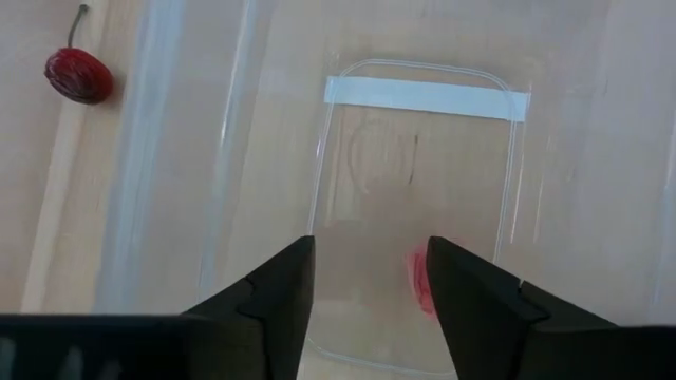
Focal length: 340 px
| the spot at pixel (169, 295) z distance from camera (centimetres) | 15.1 |
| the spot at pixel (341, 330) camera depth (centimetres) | 14.3 |
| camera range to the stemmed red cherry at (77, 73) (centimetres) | 14.2 |
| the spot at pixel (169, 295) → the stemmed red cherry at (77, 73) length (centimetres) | 10.2 |
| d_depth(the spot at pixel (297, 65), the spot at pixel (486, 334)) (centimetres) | 7.7 |
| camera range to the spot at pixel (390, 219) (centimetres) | 14.2 |
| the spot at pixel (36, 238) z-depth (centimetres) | 15.7 |
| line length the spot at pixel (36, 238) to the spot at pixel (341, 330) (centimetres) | 14.7 |
